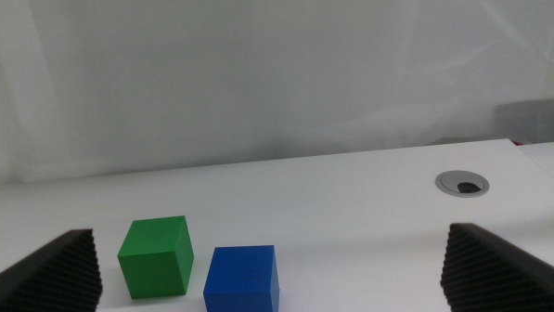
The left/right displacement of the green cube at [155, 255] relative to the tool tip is 94 mm left.
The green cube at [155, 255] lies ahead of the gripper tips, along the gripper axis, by 201 mm.
